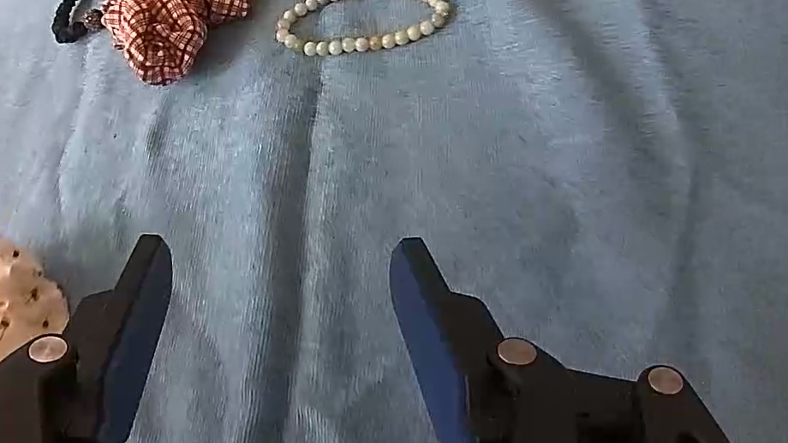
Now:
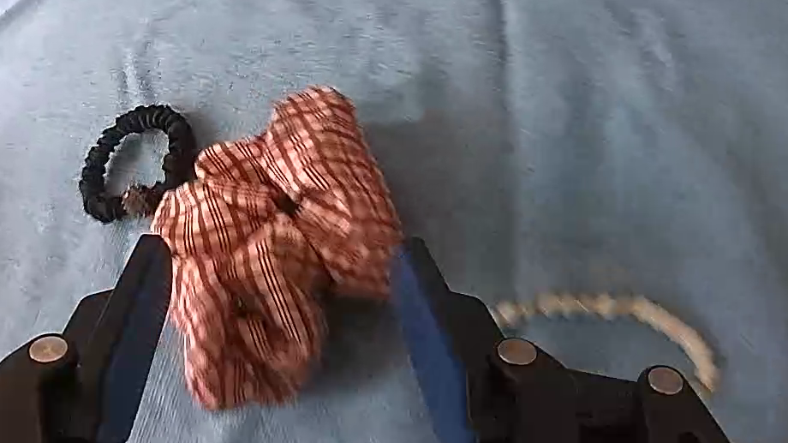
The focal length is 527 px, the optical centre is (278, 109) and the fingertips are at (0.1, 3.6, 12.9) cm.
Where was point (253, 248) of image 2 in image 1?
out of view
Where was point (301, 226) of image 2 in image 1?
out of view
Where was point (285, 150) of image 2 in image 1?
out of view
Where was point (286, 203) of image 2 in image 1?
out of view
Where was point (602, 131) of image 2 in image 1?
out of view
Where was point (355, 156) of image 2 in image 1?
out of view
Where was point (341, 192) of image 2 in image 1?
out of view
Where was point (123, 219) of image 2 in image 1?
[85, 35]
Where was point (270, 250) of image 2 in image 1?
out of view
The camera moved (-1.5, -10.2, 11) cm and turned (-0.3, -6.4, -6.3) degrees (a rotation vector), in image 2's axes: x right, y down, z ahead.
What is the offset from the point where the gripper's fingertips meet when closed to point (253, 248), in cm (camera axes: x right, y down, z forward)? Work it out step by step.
In image 1: out of view, so can't triangulate
Depth by eye: about 13.7 cm
Right of the camera = (x - centre x) * depth / focal length = (253 - 278) * 13.7 / 527 = -0.6 cm
Down from the camera = (y - centre y) * depth / focal length = (248 - 109) * 13.7 / 527 = 3.6 cm
From the fingertips = (right, down, depth) - fingertips = (-0.6, 3.6, 13.7) - (0.1, 3.6, 12.9) = (-0.7, 0.0, 0.8) cm
Between the fingers? maybe
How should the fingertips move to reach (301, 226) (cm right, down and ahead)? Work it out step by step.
In image 1: out of view, so can't triangulate
Depth by eye: about 14.2 cm
Right of the camera = (x - centre x) * depth / focal length = (301 - 278) * 14.2 / 527 = 0.6 cm
Down from the camera = (y - centre y) * depth / focal length = (226 - 109) * 14.2 / 527 = 3.2 cm
From the fingertips = (right, down, depth) - fingertips = (0.6, 3.2, 14.2) - (0.1, 3.6, 12.9) = (0.5, -0.4, 1.3) cm
Between the fingers? maybe
